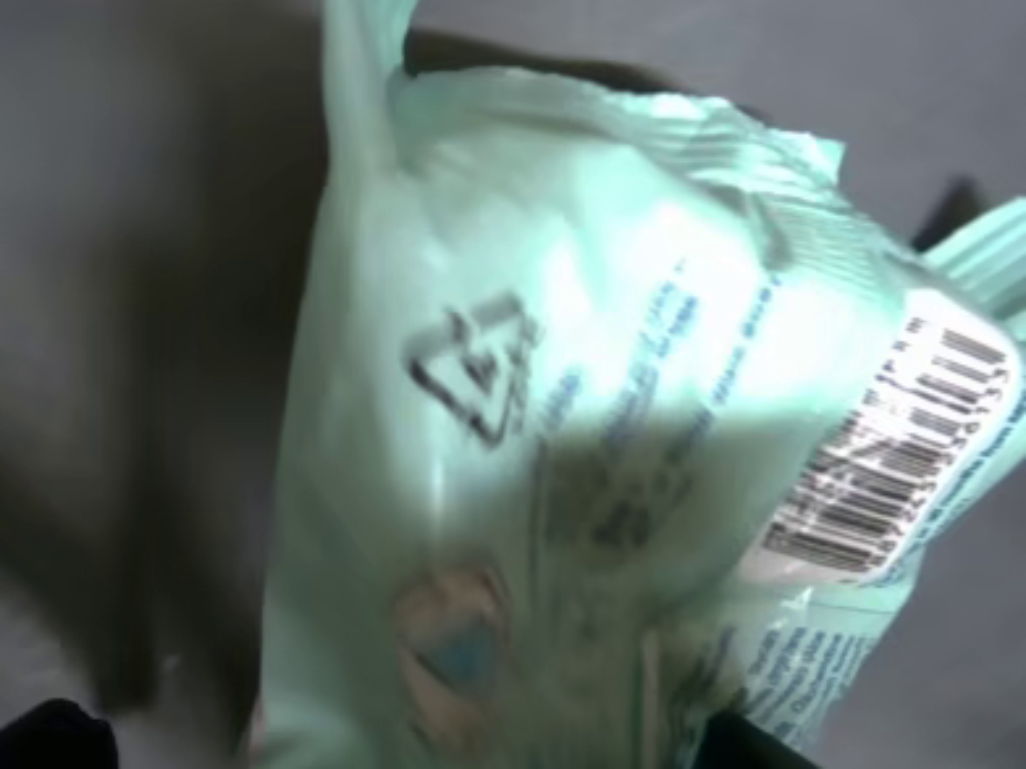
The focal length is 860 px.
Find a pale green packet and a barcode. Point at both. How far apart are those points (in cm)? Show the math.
Pale green packet: at (578, 426), depth ≈ 7.4 cm
Barcode: at (896, 436), depth ≈ 7.8 cm
Gap across the image ≈ 3.0 cm
Depth gap = 7.8 - 7.4 = 0.4 cm
Straight-line distance = sqrt(gap across the image^2 + depth gap^2) = sqrt(3.0^2 + 0.4^2) = 3.0 cm
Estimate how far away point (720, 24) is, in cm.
7.8
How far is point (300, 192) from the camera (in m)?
0.082
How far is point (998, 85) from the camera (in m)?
0.082
